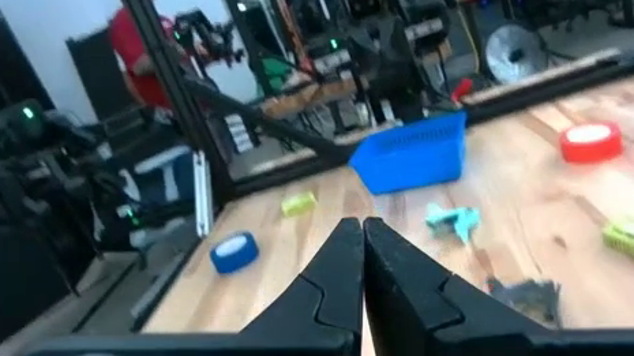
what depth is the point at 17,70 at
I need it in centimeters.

Approx. 338.2 centimeters.

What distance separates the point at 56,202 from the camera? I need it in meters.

Approx. 0.732 meters.

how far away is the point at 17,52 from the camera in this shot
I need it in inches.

Approx. 136.0 inches.

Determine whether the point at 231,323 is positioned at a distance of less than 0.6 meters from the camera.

Yep.

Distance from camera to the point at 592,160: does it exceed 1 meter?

Nope.

